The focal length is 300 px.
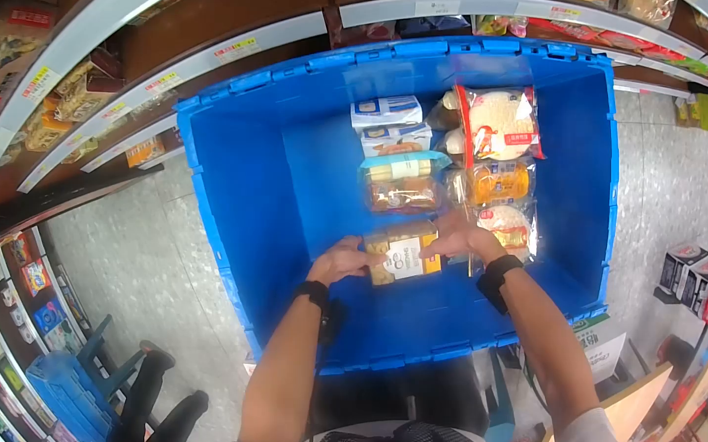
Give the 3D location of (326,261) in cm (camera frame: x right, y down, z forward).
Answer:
(-4.0, 5.9, 43.6)

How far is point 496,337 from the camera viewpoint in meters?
0.386

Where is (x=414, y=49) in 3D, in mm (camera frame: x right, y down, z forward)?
(61, -184, 280)

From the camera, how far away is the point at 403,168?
528 millimetres

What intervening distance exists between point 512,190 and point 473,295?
212 mm

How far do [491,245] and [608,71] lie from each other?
32.0 cm

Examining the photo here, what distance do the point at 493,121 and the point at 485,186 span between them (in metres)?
0.122

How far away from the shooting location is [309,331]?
1.141ft

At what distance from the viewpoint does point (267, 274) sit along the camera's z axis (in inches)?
19.50

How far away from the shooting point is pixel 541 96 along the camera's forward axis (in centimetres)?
43.8

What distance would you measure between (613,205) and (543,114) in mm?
211

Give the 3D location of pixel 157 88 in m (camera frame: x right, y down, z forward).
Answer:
(-0.305, -0.212, 0.364)

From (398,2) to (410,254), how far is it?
1.348ft

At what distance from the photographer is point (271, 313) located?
0.469m

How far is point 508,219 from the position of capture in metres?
0.523

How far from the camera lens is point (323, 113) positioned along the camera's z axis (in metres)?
0.656

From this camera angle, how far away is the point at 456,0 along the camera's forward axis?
313 millimetres
